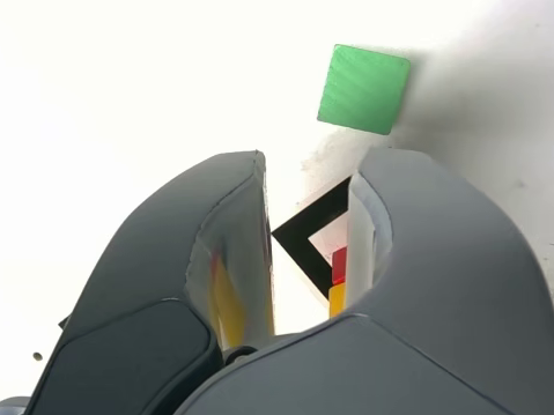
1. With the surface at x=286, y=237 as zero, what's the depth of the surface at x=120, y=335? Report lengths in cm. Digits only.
-24.0
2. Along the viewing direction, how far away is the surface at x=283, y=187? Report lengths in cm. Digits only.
29.7
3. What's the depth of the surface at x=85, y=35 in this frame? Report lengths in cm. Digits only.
27.4
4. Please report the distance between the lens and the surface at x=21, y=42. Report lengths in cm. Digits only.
28.0
